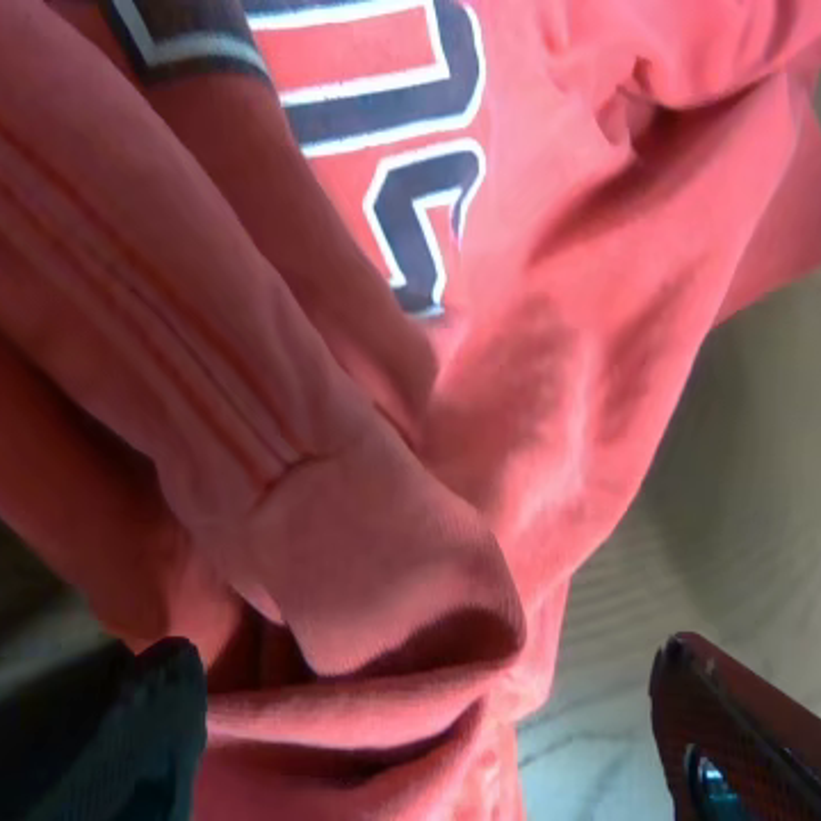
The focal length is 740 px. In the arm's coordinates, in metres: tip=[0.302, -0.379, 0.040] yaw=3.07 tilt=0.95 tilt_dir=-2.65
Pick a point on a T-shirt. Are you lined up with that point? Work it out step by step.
T-shirt: at (267, 272)
Where the gripper would land, going straight down: (379, 659)
Offset right in the picture ~ -0.022 m
Offset up in the picture ~ 0.049 m
Picture right, in the arm's axes = (cos(yaw), sin(yaw)) = (cos(3.07), sin(3.07)) = (-0.997, 0.072)
Picture up, in the arm's axes = (-sin(yaw), cos(yaw)) = (-0.072, -0.997)
Move = offset right * picture right + offset up * picture up = -0.022 * (-0.997, 0.072) + 0.049 * (-0.072, -0.997) = (0.018, -0.050) m
Target = tip + move = (0.302, -0.379) + (0.018, -0.050) = (0.320, -0.429) m
Distance to move = sqrt(0.018**2 + (-0.050)**2) = 0.053 m
Lined up (within 0.02 m)? 0.053 >= 0.02, so no
